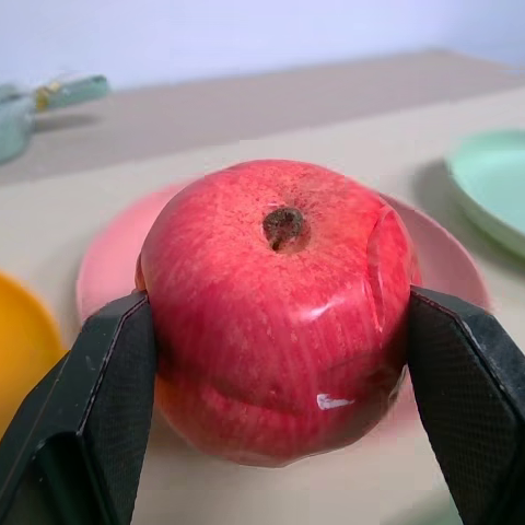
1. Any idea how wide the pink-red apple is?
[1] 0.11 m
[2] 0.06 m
2
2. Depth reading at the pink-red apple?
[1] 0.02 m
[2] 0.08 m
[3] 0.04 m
2
